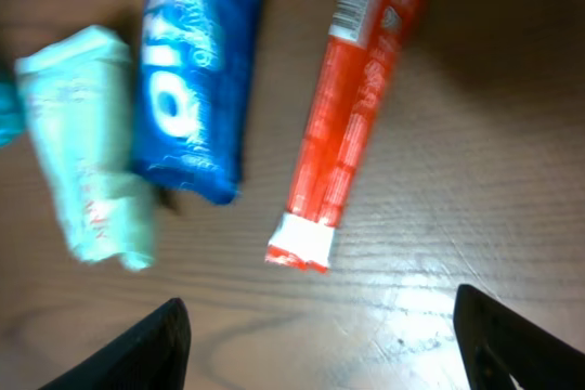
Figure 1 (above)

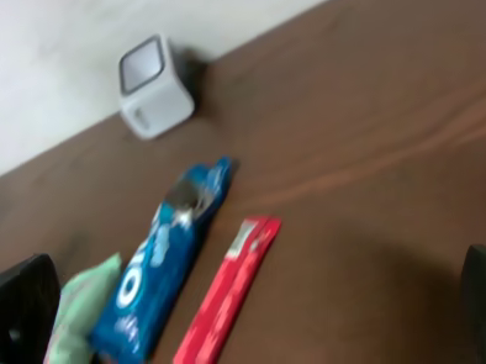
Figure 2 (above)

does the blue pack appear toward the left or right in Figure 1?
left
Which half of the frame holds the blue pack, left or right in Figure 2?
left
